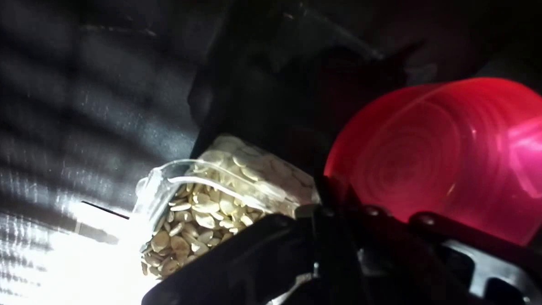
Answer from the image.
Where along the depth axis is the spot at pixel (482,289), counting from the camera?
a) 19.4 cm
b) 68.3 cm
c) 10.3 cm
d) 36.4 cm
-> c
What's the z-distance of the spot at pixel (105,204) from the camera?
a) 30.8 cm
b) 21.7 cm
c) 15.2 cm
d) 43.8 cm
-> a
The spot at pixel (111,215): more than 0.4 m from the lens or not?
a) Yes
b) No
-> b
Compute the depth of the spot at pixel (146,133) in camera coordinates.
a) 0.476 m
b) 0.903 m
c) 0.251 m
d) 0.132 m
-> c
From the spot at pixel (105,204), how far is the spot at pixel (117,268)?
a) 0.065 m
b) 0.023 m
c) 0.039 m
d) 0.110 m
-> d
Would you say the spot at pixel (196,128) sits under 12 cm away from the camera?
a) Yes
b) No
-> b
